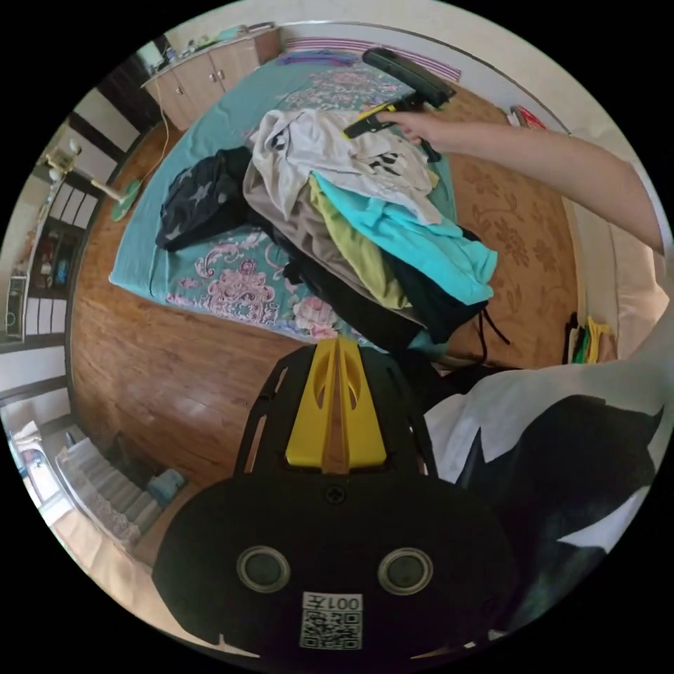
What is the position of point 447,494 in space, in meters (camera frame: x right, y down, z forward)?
(0.032, 0.045, 0.044)

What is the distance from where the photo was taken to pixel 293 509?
43 mm

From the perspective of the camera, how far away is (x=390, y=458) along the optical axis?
0.06 meters

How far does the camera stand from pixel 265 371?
3.745ft

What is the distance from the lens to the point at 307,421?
7.4 cm

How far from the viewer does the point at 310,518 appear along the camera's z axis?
0.134ft

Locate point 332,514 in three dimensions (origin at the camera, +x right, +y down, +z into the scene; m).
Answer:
(-0.002, 0.046, 0.042)

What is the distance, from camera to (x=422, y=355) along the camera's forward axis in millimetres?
463

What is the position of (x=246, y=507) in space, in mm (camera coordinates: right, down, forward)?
(-27, 46, 41)

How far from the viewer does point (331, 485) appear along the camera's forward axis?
0.05 m

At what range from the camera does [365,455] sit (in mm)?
64

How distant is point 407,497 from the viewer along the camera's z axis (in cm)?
4.5
